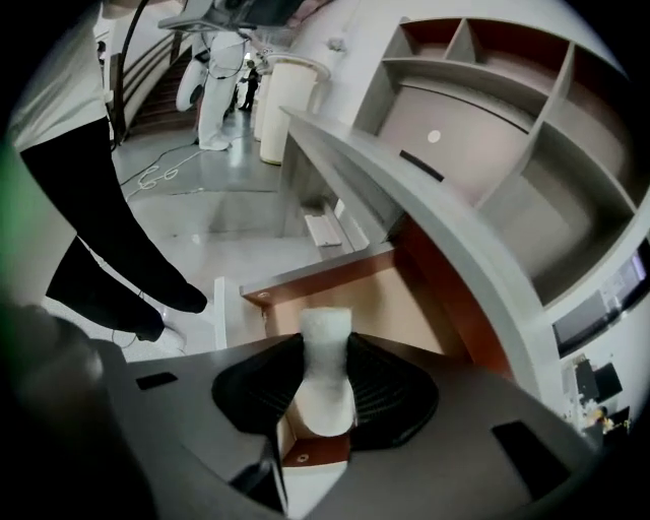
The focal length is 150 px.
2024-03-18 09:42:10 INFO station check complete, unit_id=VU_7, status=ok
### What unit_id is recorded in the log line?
VU_7

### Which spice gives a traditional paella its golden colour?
Saffron

### Which of the spot near (427, 218) and the open drawer near (396, 305) is the camera farther from?
The open drawer.

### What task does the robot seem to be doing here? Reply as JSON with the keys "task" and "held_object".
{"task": "moving an object into or out of an open drawer", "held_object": "white rounded item"}

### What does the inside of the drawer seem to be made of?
Wood or wood-like board

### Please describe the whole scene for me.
A gripper with black fingers holds a white item over an open drawer in a grey piece of furniture with shelves above. On the left, someone in black trousers and a white top stands on a shiny grey floor. Further back there are cables on the floor, a white figure, pale round columns and a staircase.

